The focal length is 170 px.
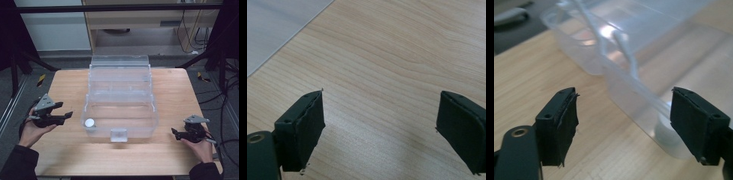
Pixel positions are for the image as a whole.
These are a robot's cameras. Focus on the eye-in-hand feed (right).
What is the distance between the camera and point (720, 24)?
0.403 meters

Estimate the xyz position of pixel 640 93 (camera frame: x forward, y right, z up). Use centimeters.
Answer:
(18.8, 3.0, -0.3)

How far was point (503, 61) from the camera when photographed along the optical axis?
1.252ft

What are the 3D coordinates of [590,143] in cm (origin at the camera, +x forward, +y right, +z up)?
(24.9, -3.5, -8.1)

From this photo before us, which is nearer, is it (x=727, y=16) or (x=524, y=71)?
(x=524, y=71)

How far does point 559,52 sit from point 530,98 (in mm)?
133

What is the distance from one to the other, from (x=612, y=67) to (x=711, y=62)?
23.1cm

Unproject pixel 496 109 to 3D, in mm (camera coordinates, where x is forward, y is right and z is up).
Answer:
(298, -219, -37)

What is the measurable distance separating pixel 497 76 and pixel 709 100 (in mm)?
422

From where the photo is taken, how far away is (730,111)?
0.869 feet

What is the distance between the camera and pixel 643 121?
0.265 meters

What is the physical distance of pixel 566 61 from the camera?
36.5 cm

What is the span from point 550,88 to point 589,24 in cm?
16.2

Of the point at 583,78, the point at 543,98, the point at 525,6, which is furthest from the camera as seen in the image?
the point at 525,6

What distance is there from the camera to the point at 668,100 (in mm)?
285

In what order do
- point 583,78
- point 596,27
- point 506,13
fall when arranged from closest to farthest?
point 596,27
point 583,78
point 506,13

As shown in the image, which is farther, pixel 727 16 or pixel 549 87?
pixel 727 16

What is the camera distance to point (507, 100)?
0.310 meters

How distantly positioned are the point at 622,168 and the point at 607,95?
12.6cm

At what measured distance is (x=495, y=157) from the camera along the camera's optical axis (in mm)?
60

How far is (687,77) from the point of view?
12.28 inches

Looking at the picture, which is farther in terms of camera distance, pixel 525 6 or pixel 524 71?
pixel 525 6

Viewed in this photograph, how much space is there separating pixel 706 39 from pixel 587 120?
31.3cm
